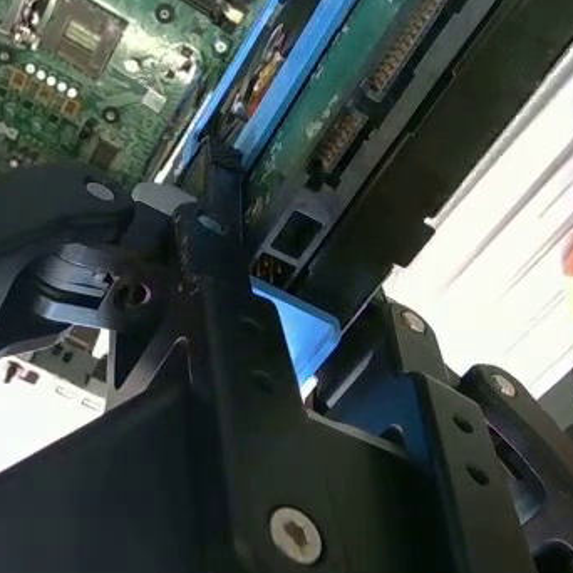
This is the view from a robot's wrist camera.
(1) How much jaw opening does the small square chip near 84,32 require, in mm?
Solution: 41 mm.
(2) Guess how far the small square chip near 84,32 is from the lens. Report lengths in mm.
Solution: 404 mm.
